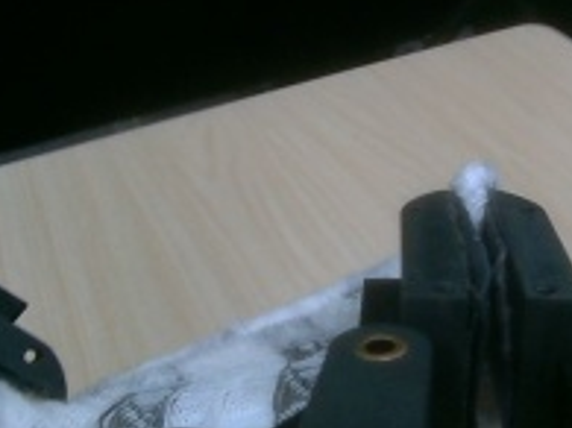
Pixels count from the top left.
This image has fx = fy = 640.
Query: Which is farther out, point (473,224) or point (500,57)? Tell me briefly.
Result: Point (500,57) is the more distant one.
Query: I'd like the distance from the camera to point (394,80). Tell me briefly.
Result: Roughly 52.4 centimeters.
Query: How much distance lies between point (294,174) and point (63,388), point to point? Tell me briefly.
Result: Best guess: 31.4 centimeters.
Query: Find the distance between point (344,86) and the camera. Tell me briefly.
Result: Depth: 52.1 centimeters.
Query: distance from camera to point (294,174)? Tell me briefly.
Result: Depth: 44.5 centimeters.
